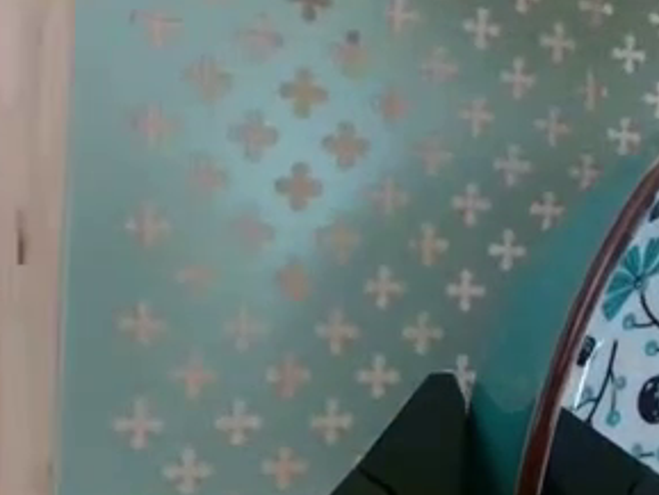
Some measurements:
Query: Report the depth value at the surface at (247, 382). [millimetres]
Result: about 127 millimetres
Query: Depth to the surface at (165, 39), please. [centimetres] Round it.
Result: about 13 centimetres
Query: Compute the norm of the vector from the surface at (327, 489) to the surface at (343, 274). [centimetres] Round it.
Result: about 4 centimetres
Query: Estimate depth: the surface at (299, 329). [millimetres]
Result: about 129 millimetres
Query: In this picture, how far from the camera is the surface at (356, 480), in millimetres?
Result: about 73 millimetres
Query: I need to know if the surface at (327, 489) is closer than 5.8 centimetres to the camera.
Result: nope
